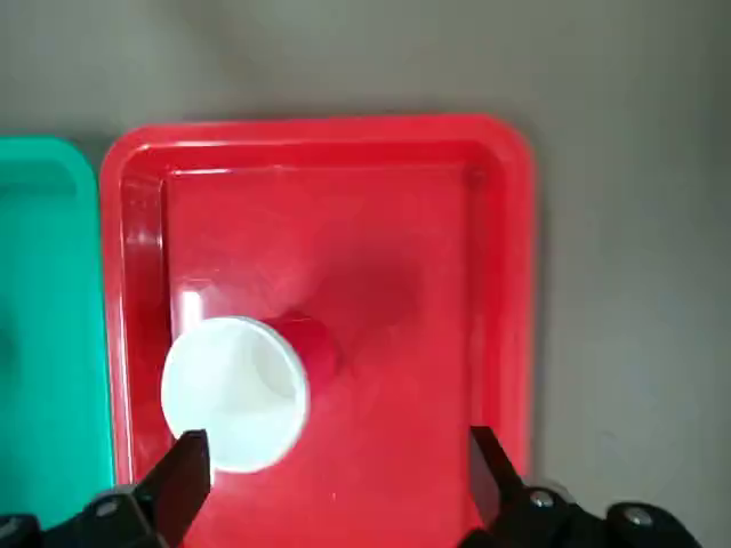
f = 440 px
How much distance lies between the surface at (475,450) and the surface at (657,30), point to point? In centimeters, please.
28.4
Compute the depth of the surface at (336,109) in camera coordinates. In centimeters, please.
28.8
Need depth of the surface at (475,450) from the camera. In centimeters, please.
12.6
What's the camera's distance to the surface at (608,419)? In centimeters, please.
29.0
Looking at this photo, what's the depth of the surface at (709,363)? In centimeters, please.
28.1
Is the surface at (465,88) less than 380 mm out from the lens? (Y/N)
Y
